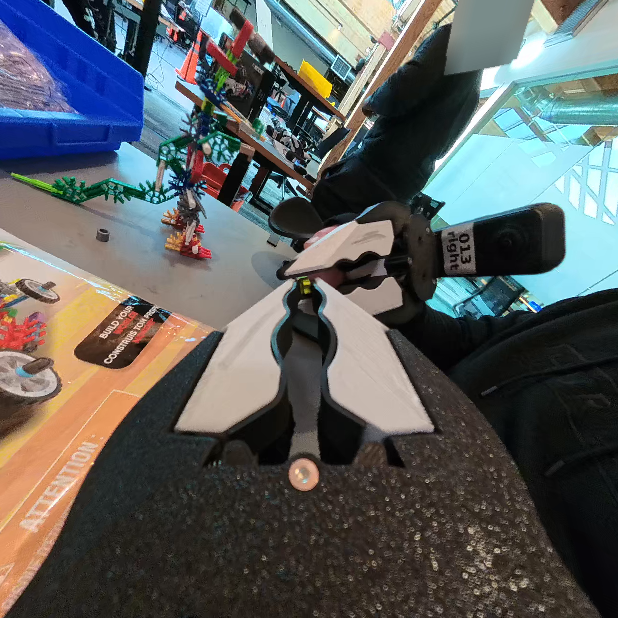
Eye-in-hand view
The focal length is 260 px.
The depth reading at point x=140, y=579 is 3.9 centimetres.
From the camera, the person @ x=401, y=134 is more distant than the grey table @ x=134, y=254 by 57.6 centimetres.
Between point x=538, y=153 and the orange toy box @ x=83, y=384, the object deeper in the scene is point x=538, y=153.
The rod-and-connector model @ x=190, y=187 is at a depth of 26.9 centimetres.
